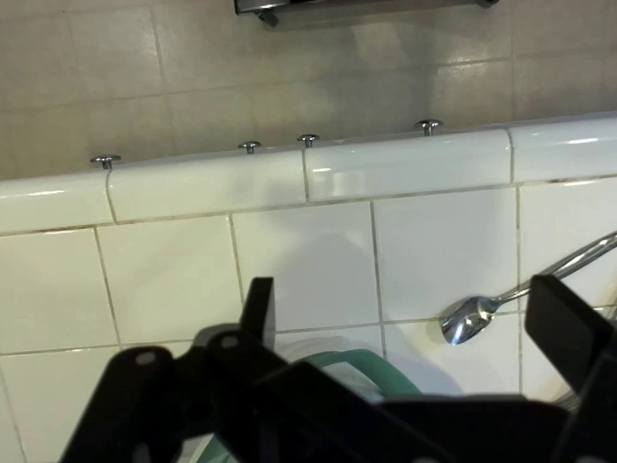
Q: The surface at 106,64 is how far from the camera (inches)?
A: That's 53.5 in.
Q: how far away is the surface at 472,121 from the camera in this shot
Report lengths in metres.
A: 1.317 m or so.
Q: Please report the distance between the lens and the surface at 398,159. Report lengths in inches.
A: Approximately 14.3 in.
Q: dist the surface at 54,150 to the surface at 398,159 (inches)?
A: That's roughly 53.4 in.
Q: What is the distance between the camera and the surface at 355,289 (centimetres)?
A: I'd estimate 38.5 cm.
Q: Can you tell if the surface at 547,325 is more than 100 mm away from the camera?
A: yes
